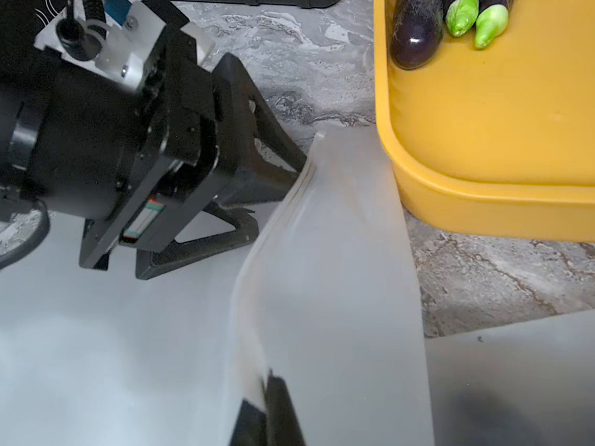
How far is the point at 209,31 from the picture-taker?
0.411 m

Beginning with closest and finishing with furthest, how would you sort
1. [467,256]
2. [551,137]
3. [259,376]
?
[259,376] → [467,256] → [551,137]

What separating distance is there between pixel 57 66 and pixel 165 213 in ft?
0.224

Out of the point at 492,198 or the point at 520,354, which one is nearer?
the point at 492,198

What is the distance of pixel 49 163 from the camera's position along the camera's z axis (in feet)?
0.421

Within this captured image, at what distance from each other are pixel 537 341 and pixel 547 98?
0.175 meters

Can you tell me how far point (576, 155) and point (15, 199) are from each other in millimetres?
322

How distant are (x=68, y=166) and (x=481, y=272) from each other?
0.753ft

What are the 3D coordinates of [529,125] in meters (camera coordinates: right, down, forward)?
(0.168, -0.067, 0.268)

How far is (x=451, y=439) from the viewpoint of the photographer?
18.8 cm

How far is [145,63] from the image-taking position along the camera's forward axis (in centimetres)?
14.8

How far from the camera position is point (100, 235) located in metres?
0.159

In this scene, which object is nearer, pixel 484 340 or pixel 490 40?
pixel 484 340

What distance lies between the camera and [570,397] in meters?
0.191

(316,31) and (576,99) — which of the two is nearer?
(576,99)

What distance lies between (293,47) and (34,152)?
0.303 metres

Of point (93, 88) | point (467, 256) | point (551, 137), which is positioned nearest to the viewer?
point (93, 88)

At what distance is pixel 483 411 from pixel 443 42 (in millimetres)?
277

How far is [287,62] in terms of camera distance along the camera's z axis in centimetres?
36.0

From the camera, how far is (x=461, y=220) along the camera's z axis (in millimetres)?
207

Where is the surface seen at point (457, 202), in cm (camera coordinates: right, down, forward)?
(8.0, -1.0, 18.6)

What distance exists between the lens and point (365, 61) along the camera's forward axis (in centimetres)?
33.9

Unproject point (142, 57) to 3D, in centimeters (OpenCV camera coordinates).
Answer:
(-7.1, -7.1, 15.2)
